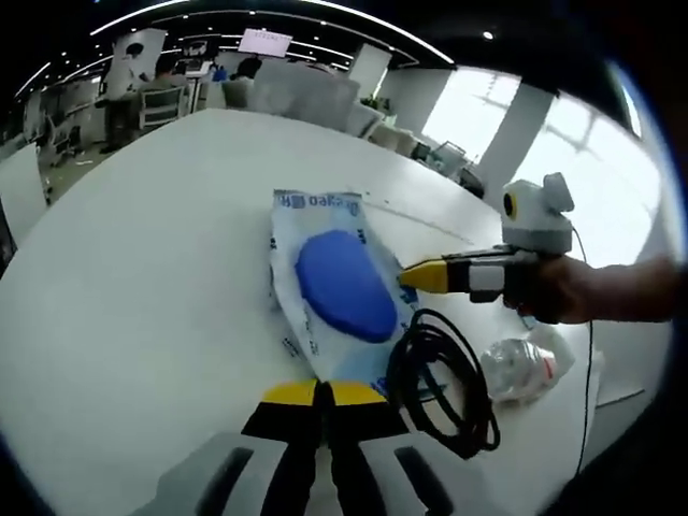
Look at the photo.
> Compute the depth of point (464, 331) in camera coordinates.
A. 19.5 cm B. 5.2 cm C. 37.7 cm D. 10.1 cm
A.
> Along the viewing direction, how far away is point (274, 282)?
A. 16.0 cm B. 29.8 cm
A.
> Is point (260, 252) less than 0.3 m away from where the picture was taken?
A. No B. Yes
B.
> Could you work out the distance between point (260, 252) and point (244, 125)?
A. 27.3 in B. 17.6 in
B.
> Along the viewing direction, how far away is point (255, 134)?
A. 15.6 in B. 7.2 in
A.
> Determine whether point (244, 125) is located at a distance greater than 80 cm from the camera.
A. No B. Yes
A.
